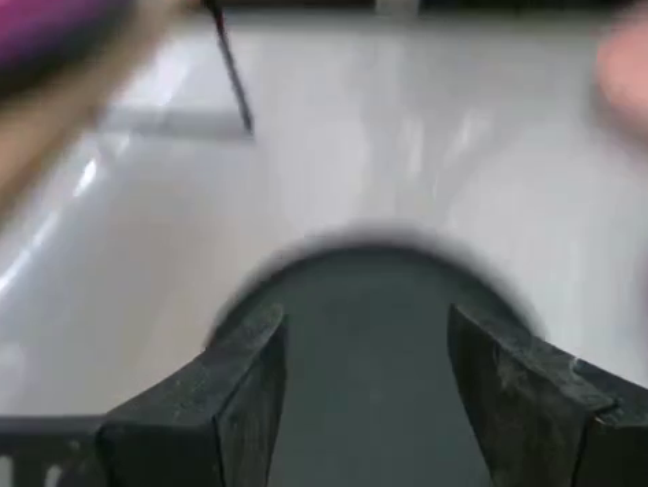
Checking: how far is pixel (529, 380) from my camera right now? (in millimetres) 69 millimetres.
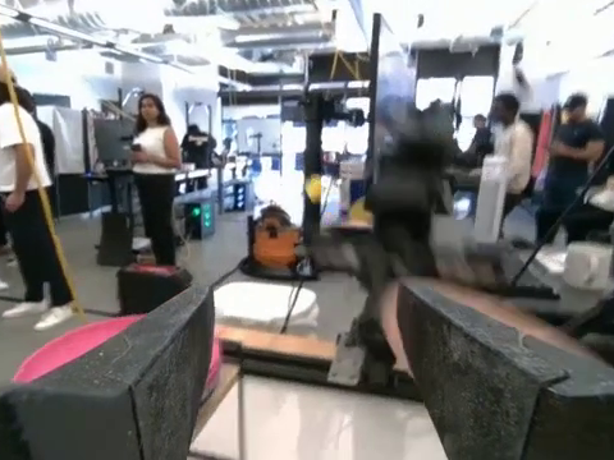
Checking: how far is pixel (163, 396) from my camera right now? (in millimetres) 68 millimetres.
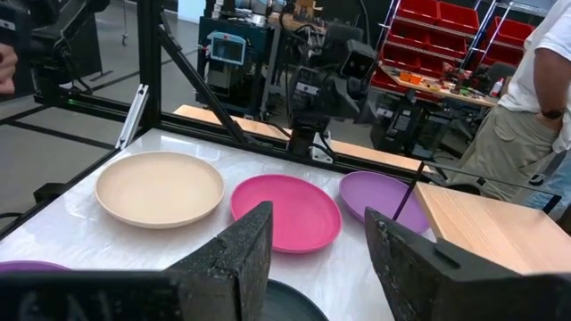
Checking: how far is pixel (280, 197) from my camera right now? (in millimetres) 535 millimetres.
